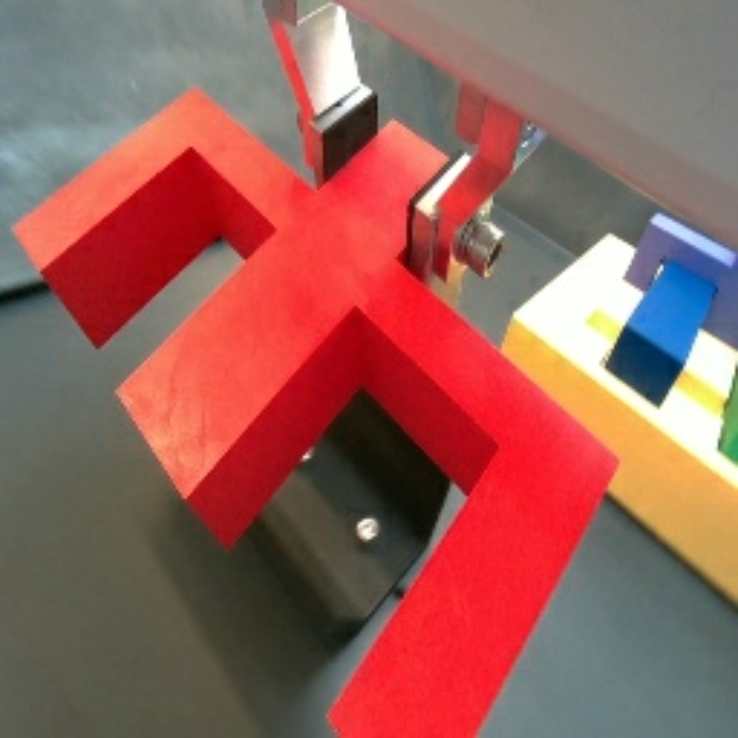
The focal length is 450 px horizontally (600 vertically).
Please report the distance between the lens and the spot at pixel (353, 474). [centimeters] 25.8 centimeters
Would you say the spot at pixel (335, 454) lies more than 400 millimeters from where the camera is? Nope
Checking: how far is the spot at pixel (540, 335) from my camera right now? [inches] 12.0 inches
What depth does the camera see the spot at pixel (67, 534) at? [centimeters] 20.8 centimeters
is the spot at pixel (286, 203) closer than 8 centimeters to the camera Nope
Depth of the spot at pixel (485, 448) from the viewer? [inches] 3.9 inches
